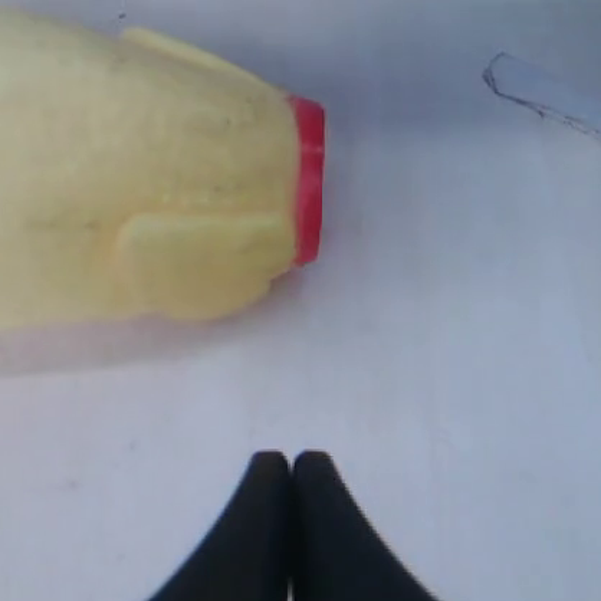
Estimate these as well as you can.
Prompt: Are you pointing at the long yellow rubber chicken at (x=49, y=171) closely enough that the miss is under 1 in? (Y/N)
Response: N

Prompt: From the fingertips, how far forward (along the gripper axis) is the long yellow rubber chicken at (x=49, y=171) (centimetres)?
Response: 7.4

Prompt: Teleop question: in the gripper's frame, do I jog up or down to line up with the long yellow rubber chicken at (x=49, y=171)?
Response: up

